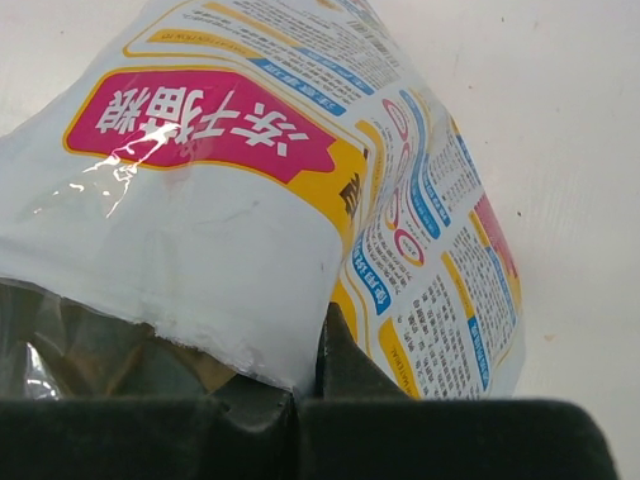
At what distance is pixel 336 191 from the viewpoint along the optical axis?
0.141 m

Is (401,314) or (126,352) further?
(401,314)

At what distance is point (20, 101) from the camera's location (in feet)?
1.307

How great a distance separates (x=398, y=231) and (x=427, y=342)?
45 mm

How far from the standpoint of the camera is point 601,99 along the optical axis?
0.411 m

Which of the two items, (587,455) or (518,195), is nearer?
(587,455)

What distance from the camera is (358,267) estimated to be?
167mm

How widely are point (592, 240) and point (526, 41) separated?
6.99 inches

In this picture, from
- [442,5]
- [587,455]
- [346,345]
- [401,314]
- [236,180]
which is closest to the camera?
[587,455]

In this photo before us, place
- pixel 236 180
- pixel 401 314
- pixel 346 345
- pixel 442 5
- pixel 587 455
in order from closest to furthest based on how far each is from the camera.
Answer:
pixel 587 455 < pixel 346 345 < pixel 236 180 < pixel 401 314 < pixel 442 5

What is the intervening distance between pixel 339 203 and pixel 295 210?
17 mm

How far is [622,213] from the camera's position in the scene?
0.417 meters

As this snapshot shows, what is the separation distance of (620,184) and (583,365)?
161 mm

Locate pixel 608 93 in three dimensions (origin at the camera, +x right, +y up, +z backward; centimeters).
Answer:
(24.5, 12.5, -41.0)

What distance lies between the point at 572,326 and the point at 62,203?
0.416 meters

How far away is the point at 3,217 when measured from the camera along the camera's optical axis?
141mm

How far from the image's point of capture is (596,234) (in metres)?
0.418

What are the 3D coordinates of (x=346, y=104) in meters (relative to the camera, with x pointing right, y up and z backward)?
(0.009, 0.045, -0.165)

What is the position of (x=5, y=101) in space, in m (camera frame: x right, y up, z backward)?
(-0.246, 0.108, -0.398)

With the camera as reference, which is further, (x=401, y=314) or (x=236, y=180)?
(x=401, y=314)

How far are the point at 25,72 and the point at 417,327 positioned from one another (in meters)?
0.376

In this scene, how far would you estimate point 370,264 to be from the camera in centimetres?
17.4

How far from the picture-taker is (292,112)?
0.485 feet
